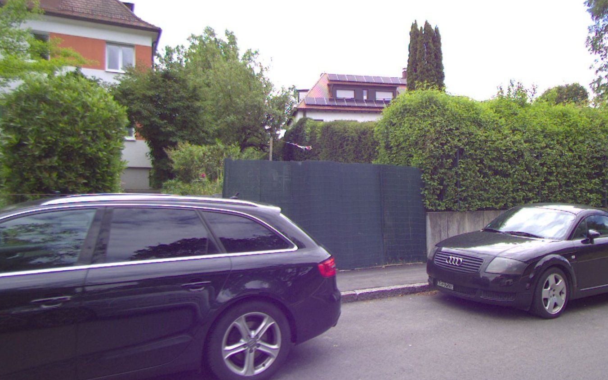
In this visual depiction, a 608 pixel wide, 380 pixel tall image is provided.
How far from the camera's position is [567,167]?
10364 mm

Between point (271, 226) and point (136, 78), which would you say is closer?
point (271, 226)

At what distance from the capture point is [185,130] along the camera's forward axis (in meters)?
17.6

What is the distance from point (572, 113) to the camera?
1074 cm

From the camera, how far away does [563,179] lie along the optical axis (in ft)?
34.0

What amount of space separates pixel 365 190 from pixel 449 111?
285 cm

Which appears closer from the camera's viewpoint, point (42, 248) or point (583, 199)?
point (42, 248)

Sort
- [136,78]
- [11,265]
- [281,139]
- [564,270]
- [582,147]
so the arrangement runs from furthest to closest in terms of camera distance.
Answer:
[281,139]
[136,78]
[582,147]
[564,270]
[11,265]

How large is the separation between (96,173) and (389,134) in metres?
5.76

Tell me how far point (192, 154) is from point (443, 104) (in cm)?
549

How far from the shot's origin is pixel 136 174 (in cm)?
2047

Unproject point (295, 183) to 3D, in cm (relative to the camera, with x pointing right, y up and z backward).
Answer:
(-13, 11, -739)

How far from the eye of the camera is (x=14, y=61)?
35.1ft

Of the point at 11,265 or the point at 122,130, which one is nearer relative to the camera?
the point at 11,265

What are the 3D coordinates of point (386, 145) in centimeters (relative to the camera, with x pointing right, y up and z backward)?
(189, 98, -998)

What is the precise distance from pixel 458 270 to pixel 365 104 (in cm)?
3312

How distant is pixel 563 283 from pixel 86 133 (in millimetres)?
7003

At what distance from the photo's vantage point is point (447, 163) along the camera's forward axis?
936cm

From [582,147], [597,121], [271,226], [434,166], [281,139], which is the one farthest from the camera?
[281,139]

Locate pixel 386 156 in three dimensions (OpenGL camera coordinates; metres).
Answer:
(1.85, 0.72, -9.80)

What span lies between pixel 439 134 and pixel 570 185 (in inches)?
168

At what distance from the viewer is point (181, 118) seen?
16312 mm

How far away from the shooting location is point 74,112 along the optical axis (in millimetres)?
6811
